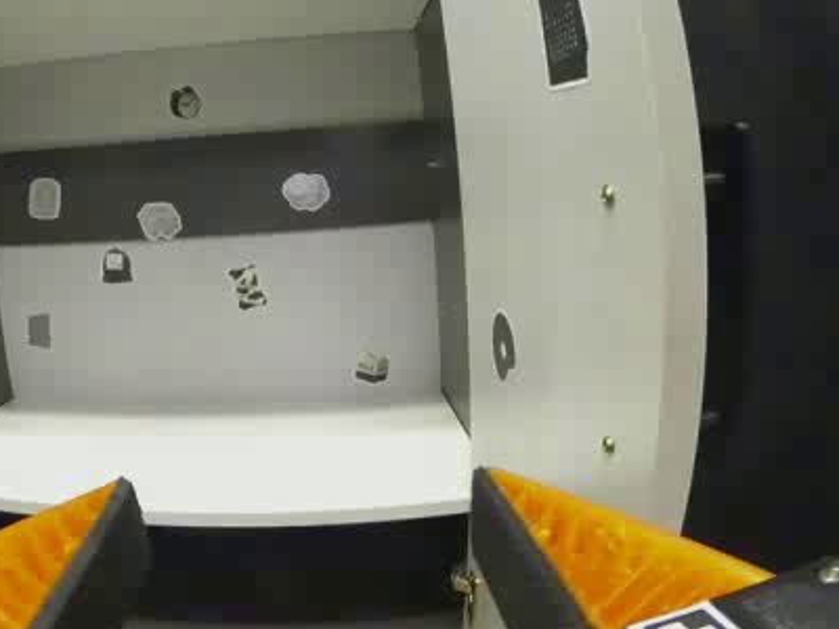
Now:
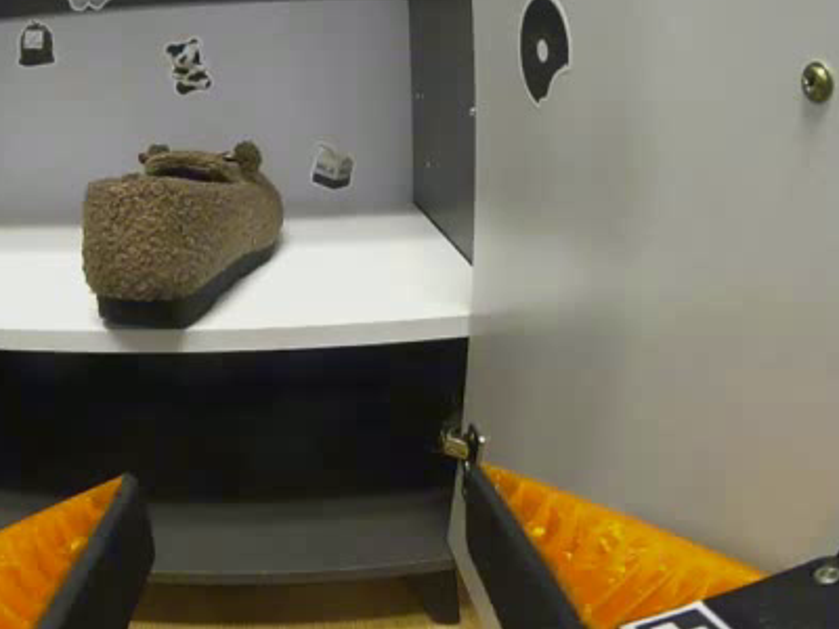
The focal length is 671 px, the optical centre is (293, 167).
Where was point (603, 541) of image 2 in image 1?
on the gripper
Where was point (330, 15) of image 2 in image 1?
[366, 241]
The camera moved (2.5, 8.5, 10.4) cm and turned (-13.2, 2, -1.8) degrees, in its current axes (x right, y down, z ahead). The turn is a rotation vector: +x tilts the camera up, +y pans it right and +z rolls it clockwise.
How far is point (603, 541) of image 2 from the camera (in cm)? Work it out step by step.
Match in image 1: it moves with the camera, so can't triangulate
Depth ≈ 10.3 cm
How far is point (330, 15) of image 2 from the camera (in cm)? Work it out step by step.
Match in image 1: (366, 241)
Lens distortion: too large to triangulate
Depth ≈ 60.4 cm
